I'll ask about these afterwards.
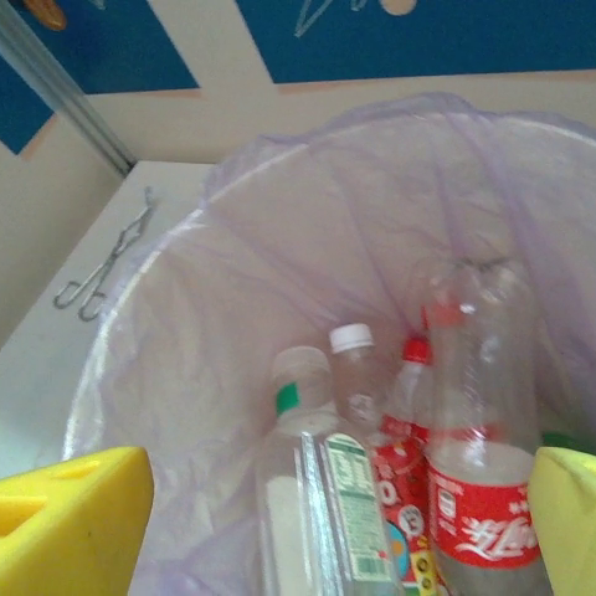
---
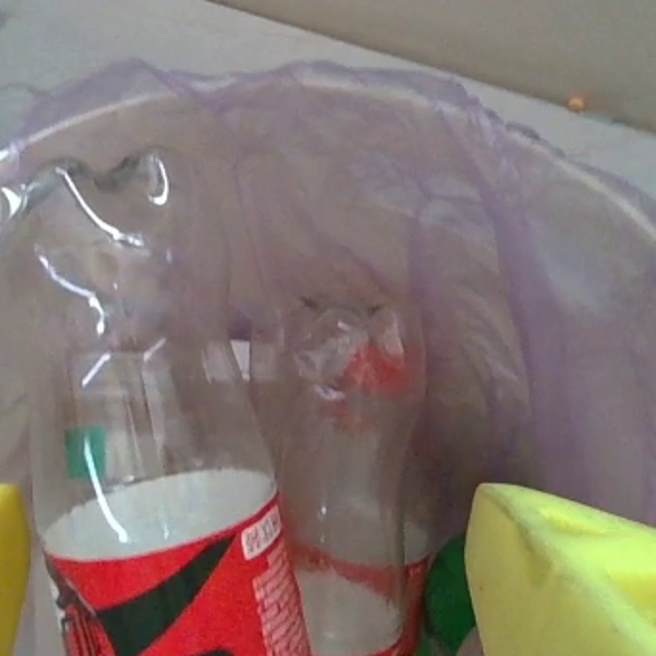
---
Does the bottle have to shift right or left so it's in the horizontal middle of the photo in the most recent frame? right
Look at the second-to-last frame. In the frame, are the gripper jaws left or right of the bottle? left
